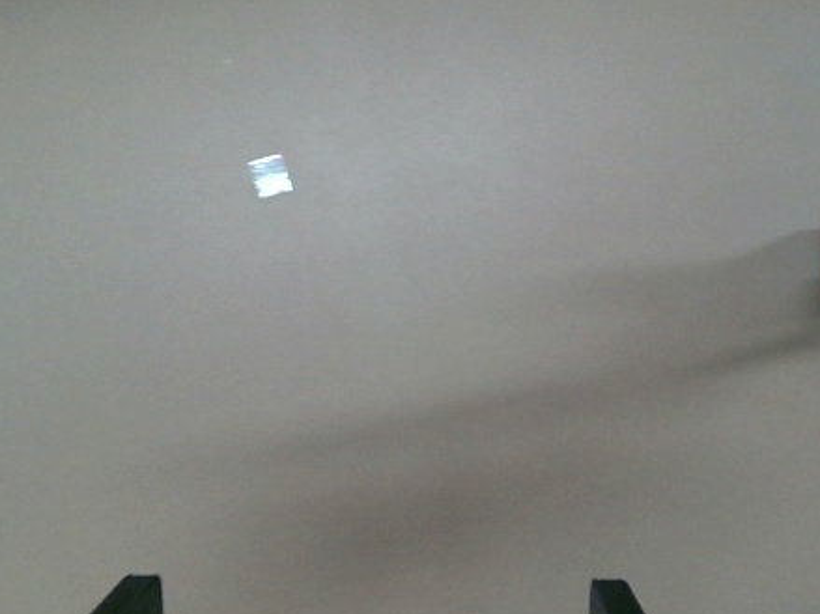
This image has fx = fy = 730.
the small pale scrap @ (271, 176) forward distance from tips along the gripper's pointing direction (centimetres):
40.9
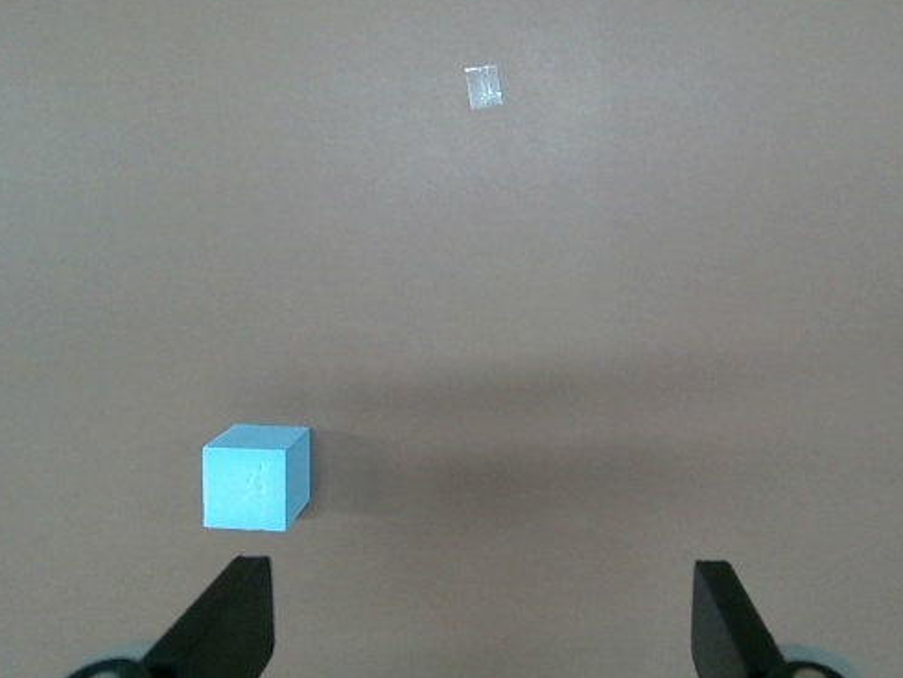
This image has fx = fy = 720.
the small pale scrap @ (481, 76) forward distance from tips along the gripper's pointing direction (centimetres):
37.8
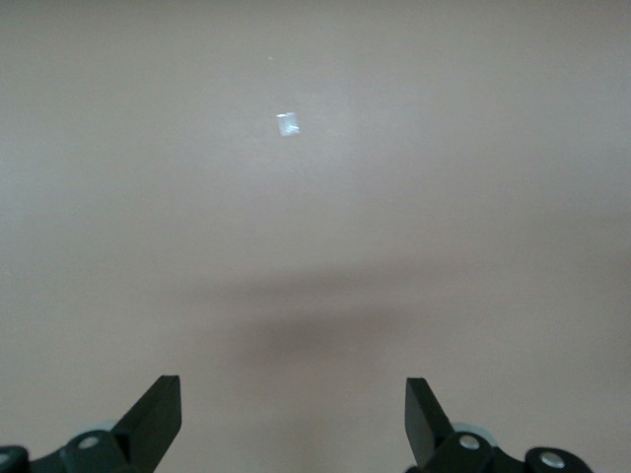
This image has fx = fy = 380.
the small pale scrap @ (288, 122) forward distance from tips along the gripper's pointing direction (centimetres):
39.0
